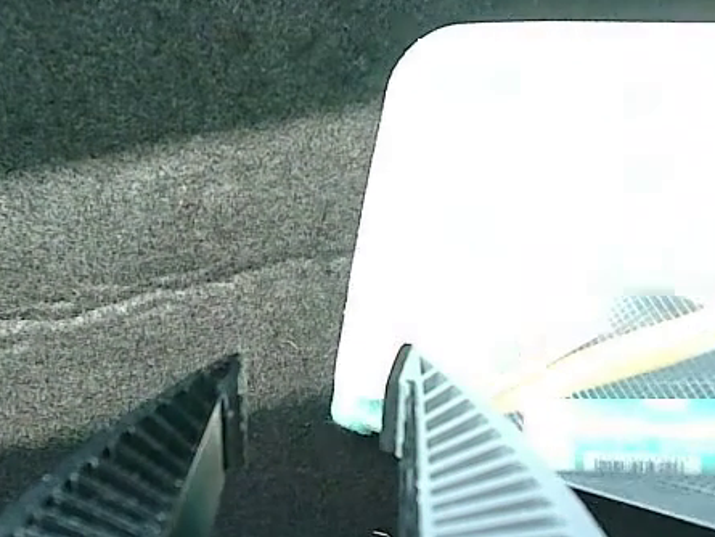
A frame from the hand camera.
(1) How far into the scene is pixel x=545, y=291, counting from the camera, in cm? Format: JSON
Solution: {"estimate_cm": 21}
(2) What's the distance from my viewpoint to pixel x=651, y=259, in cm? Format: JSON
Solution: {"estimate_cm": 22}
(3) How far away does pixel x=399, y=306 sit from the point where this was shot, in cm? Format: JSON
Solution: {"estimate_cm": 21}
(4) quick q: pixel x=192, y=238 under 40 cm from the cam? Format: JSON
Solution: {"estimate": true}
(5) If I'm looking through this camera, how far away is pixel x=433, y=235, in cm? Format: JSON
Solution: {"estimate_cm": 22}
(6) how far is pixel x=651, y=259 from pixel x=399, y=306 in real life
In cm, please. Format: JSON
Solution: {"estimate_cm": 7}
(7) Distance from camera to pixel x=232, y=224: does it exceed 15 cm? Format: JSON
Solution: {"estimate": true}
